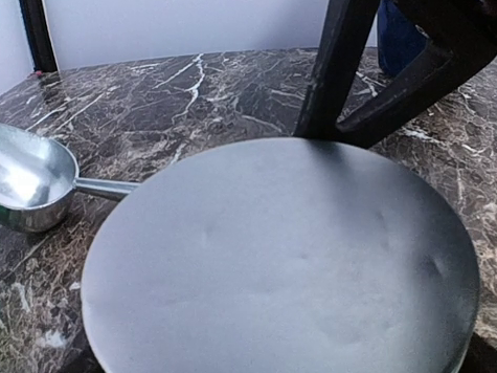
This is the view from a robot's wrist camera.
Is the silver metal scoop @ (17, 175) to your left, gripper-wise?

Yes.

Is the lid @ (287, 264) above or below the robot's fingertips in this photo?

Above.

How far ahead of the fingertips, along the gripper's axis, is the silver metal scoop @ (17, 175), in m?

0.084 meters.

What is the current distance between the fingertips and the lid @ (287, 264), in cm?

4.1 centimeters.

